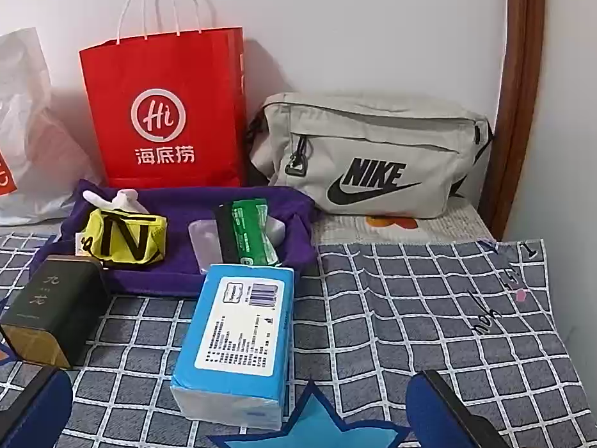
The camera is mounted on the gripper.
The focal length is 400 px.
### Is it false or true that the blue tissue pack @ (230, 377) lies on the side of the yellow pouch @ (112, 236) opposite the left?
True

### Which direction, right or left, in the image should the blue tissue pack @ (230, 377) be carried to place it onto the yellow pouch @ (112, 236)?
Left

